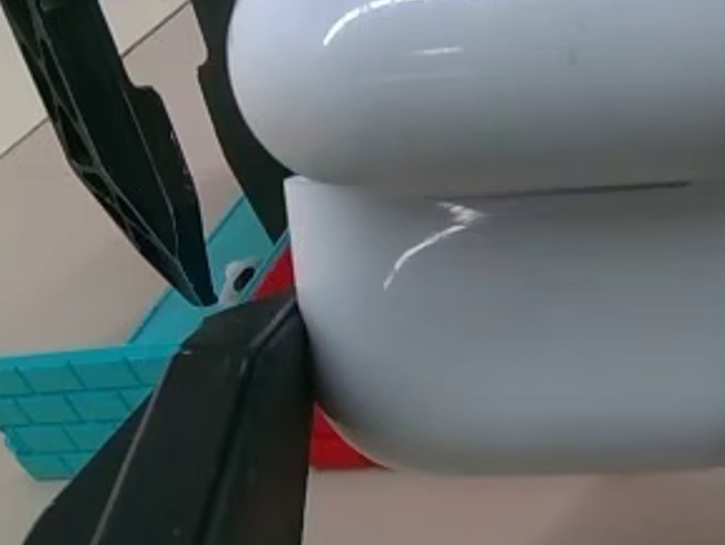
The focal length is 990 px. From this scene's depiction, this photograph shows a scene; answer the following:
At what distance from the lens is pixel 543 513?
0.153 metres

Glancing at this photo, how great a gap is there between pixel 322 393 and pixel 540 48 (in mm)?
39

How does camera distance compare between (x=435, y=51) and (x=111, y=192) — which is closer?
(x=435, y=51)

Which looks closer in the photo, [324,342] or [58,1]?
[324,342]

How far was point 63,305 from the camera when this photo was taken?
11.51 inches

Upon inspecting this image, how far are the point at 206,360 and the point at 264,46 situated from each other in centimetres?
2.5

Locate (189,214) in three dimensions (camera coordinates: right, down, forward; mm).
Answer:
(-35, -12, 208)

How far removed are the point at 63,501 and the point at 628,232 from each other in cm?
4.7

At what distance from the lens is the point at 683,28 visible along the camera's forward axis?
6.7 cm

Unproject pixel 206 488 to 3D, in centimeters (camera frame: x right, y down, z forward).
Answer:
(-1.0, 1.4, 6.8)

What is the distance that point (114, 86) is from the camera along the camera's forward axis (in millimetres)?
194

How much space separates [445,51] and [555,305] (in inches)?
0.97

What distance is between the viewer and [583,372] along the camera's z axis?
8.3 cm

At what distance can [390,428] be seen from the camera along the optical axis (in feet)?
0.290

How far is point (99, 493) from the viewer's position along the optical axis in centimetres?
6.9

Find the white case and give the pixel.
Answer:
(563, 202)

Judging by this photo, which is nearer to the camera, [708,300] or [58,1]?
[708,300]

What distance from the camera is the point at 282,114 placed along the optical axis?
74 mm
